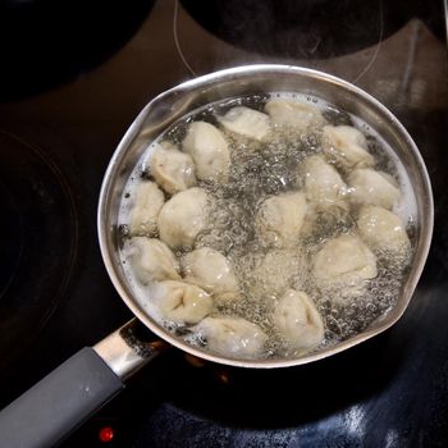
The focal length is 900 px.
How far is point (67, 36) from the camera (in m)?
0.67
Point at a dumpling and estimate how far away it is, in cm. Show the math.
Position in the image: (233, 337)
Opposite edges: (195, 327), (264, 344)
Span in pixels = sqrt((264 - 195)^2 + (344 - 327)^2) = 71 px
True span: about 4.2 cm
Depth = focal length * true span / span in pixels = 900 * 4.2 / 71 = 53.2 cm
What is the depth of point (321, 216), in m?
0.57
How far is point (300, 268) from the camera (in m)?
0.55
